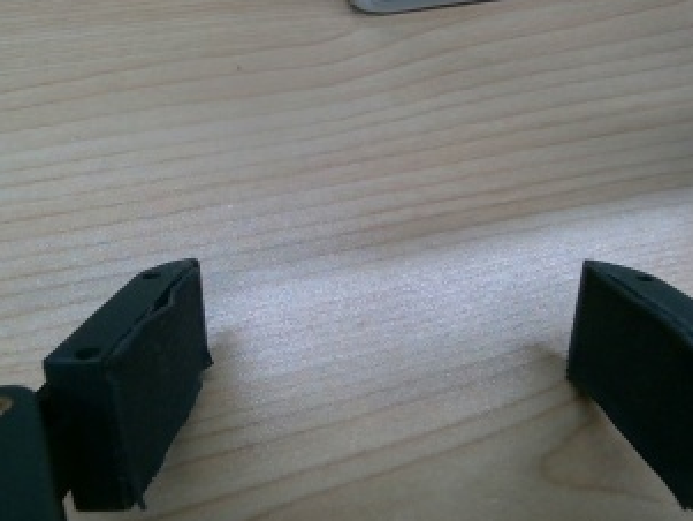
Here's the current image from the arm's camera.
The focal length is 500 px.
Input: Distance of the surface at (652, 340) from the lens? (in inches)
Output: 2.8 inches
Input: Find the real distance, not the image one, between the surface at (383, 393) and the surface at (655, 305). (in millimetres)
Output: 52 millimetres
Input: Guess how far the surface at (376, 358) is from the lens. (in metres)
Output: 0.105 metres
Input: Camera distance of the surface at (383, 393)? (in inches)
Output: 4.0 inches
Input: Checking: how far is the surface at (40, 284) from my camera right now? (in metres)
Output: 0.112 metres
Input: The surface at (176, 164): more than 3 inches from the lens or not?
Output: Yep
